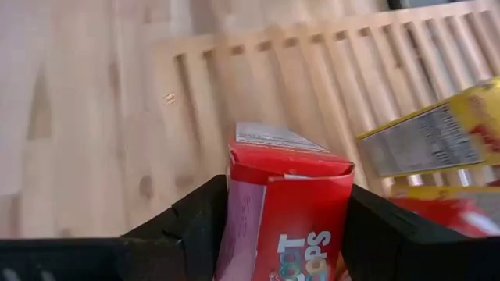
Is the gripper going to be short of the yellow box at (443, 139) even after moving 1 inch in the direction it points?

yes

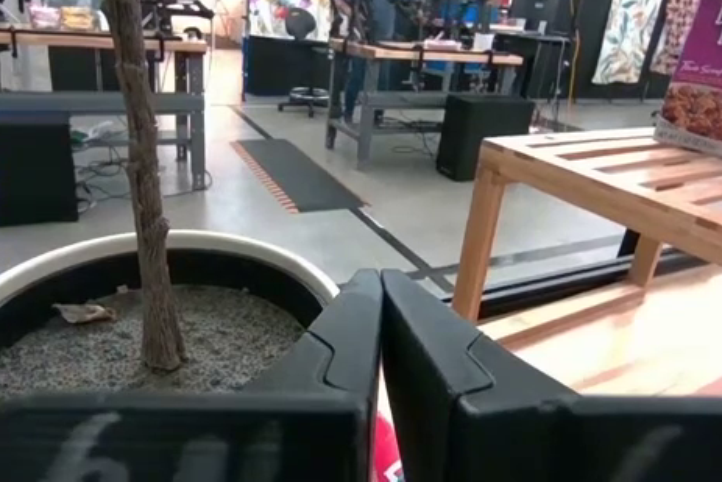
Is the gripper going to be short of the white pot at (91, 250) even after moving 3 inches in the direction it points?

yes

